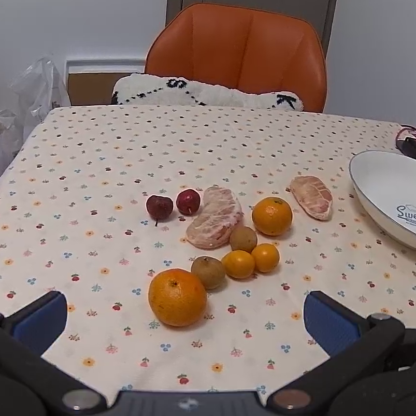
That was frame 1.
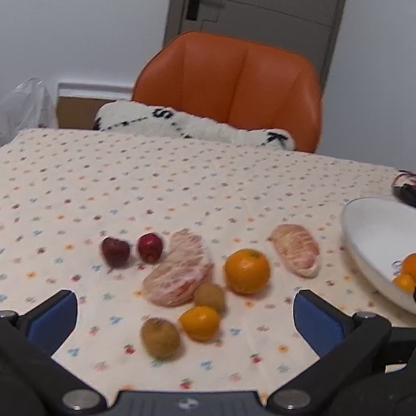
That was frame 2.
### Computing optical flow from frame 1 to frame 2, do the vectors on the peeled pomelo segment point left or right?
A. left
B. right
A

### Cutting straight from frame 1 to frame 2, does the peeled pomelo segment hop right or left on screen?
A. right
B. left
B

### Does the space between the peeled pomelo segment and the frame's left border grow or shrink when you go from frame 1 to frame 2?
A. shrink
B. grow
A

